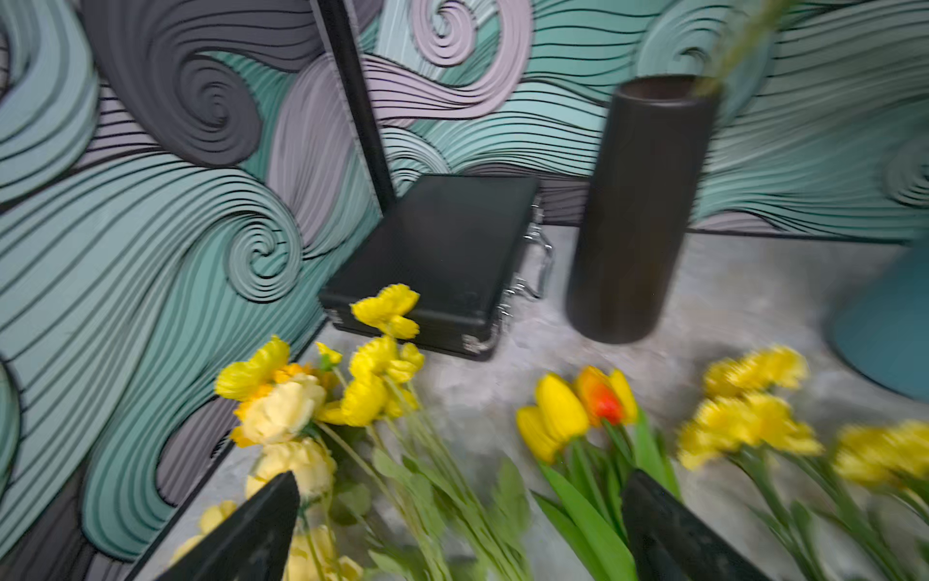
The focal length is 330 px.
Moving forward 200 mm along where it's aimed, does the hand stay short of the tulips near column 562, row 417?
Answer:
No
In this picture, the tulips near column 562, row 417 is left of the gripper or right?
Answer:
Looks like right.
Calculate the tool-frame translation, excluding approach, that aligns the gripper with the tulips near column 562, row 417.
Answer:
The gripper should go 76 mm to the right and 93 mm down.
